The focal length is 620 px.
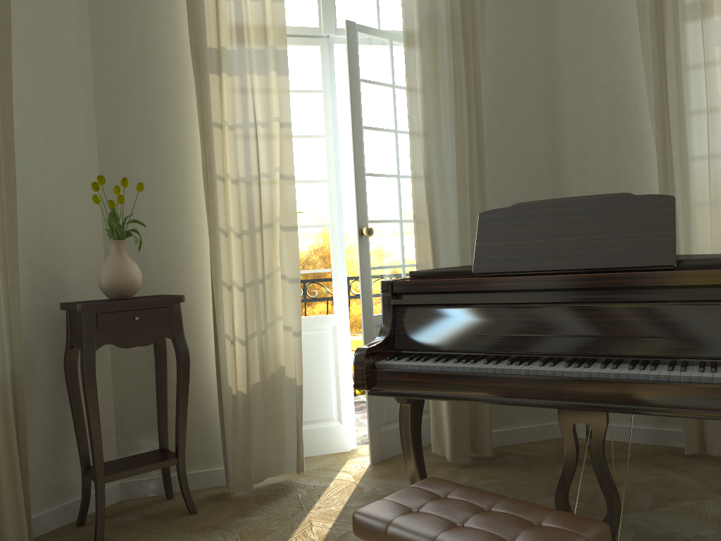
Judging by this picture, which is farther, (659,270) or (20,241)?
(20,241)

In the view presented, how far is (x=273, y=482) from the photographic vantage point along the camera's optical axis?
3589 millimetres

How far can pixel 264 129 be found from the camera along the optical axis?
3.48m

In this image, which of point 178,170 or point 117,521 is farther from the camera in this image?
point 178,170

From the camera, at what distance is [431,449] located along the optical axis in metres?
3.73

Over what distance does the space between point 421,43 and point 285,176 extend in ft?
3.67

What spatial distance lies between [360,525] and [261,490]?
1935 millimetres

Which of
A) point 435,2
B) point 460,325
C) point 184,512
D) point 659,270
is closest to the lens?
point 659,270

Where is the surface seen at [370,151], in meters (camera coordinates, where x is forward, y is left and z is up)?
(3.88, -0.06, 0.74)

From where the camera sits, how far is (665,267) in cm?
212

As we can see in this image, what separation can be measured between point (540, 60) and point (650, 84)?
2.42ft

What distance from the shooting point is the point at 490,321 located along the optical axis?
93.1 inches

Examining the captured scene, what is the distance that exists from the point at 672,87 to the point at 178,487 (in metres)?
3.62

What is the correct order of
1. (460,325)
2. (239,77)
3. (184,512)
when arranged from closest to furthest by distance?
(460,325)
(184,512)
(239,77)

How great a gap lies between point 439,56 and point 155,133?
5.63 ft

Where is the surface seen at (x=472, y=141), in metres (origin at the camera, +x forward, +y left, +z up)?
(3.78, -0.68, 0.78)

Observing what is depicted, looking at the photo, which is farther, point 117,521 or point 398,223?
point 398,223

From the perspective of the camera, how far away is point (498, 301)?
7.62 feet

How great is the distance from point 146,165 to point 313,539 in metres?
2.15

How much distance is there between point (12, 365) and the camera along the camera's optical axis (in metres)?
2.85

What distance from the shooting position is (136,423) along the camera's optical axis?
11.4 ft

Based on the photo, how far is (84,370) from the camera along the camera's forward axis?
285 cm

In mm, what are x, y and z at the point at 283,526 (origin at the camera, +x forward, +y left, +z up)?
(2973, 367, -1219)
